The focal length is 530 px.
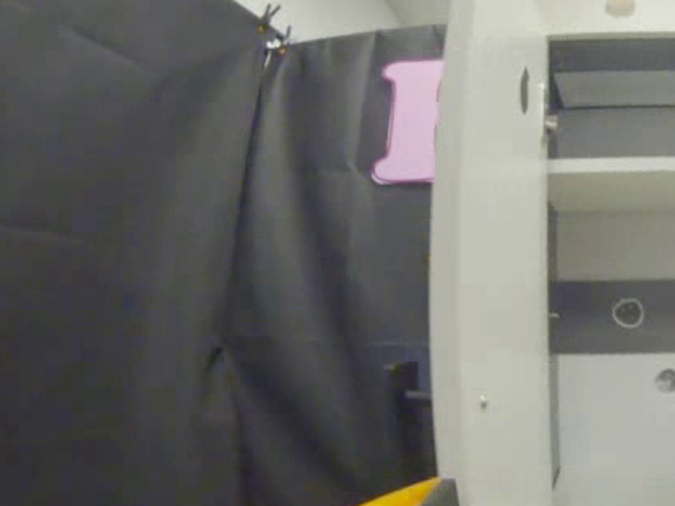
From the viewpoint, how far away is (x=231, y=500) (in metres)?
0.964

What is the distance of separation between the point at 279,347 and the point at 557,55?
76.0cm

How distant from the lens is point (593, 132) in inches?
26.45

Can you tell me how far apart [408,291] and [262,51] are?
2.643ft

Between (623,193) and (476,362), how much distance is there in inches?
16.16

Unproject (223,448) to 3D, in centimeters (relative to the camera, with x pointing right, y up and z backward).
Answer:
(-27.5, -43.2, -99.1)

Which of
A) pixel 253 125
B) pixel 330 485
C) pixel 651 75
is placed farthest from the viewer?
pixel 253 125

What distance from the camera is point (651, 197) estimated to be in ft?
1.799

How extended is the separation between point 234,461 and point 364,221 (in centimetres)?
60.8

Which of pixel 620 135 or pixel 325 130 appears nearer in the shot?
pixel 620 135

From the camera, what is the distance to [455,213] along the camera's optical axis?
0.260m

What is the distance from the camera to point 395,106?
1047 mm

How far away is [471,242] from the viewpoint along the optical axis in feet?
0.889

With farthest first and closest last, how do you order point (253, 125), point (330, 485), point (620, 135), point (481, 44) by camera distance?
1. point (253, 125)
2. point (330, 485)
3. point (620, 135)
4. point (481, 44)

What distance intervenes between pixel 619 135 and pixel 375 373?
0.616m

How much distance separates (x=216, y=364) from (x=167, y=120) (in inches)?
25.95

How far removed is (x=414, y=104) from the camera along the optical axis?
3.328 feet

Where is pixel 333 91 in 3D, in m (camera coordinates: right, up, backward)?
(-0.031, 0.394, -1.116)

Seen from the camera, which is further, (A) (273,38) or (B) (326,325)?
(A) (273,38)

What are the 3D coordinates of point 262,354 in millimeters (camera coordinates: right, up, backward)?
(-162, -219, -1015)

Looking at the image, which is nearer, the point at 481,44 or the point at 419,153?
the point at 481,44

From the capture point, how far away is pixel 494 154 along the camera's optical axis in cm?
31.1

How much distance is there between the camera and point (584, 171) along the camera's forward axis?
0.468 m
